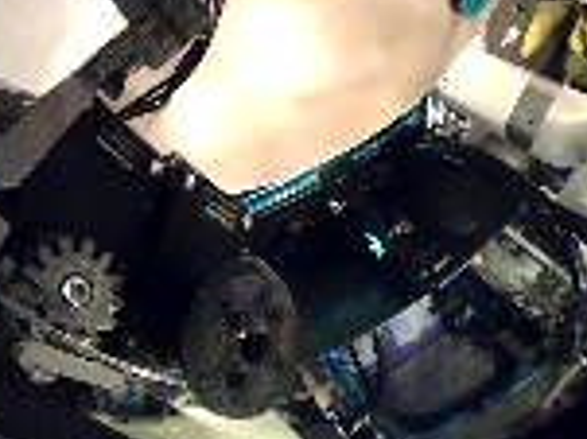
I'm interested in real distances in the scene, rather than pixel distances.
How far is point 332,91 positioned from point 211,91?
0.328 feet

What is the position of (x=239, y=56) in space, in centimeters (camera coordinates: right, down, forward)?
(-3.5, -9.9, 17.1)

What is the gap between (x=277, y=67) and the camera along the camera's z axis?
19.0 centimetres

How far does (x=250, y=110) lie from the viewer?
212 millimetres

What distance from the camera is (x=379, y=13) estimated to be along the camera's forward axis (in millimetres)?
190

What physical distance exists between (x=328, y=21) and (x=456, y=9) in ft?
0.529

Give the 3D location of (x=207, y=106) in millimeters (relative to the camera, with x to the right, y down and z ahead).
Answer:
(-58, -71, 195)

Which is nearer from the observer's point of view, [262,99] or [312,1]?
[312,1]

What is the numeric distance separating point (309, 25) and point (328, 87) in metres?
0.061

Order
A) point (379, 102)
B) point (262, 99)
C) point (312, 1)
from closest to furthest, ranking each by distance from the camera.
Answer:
point (312, 1) → point (262, 99) → point (379, 102)

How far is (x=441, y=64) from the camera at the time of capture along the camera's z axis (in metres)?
0.277

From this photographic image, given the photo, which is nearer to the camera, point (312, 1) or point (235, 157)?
point (312, 1)

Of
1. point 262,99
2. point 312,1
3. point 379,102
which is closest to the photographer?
point 312,1

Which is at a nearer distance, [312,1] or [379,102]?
[312,1]

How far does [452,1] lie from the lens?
22.0 centimetres

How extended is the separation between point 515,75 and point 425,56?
0.565ft

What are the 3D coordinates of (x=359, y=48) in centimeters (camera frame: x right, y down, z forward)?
(5.6, -12.4, 20.8)

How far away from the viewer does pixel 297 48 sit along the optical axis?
0.184 meters

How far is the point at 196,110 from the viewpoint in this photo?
19.4cm

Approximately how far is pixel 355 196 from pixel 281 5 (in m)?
0.314

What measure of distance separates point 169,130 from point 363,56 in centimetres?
16.1

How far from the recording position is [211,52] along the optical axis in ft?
0.529

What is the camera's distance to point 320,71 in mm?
210
